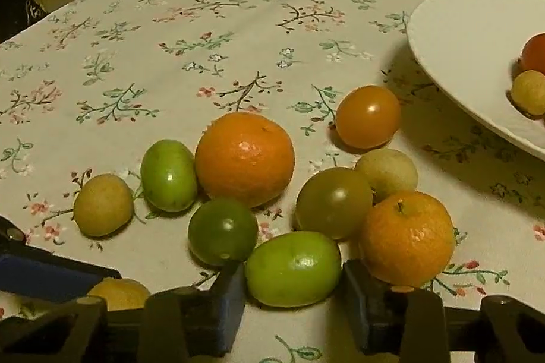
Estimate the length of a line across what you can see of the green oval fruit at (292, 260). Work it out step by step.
Real size ≈ 2.6 cm
Edge pixels: (288, 232), (299, 307)
Apparent size = √((299 - 288)² + (307 - 232)²) = 76 px
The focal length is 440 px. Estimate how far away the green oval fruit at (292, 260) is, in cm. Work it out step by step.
Distance from the camera = focal length · real size / apparent size = 440 · 2.6 / 76 = 15.1 cm
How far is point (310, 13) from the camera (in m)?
0.325
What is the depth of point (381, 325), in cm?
10.1
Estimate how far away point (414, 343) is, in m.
0.075
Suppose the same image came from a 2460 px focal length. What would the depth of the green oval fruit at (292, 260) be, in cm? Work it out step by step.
Distance from the camera = focal length · real size / apparent size = 2460 · 2.6 / 76 = 84.2 cm
